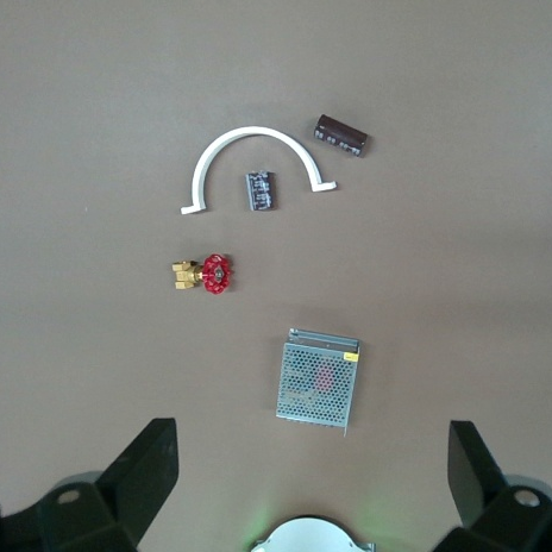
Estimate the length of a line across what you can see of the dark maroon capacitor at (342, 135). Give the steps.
True size ≈ 6.3 cm
Opposite edges: (316, 124), (364, 145)
Size in the image = √((364 - 316)² + (145 - 124)²) = 52 px
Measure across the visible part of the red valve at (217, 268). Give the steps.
True size ≈ 5.1 cm
Opposite edges: (217, 253), (217, 293)
Size in the image = 293 - 253 = 40 px
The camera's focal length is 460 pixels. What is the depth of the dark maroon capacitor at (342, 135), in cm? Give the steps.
Distance = focal length · true size / size in the image = 460 · 6.3 / 52 = 55.7 cm
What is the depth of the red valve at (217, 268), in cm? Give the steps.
Distance = focal length · true size / size in the image = 460 · 5.1 / 40 = 58.6 cm
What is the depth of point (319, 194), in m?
0.60
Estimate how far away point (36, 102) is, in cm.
59.5
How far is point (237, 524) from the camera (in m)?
0.71
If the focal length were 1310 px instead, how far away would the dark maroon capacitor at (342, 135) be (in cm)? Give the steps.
Distance = focal length · true size / size in the image = 1310 · 6.3 / 52 = 158.7 cm
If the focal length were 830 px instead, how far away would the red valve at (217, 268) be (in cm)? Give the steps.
Distance = focal length · true size / size in the image = 830 · 5.1 / 40 = 105.8 cm
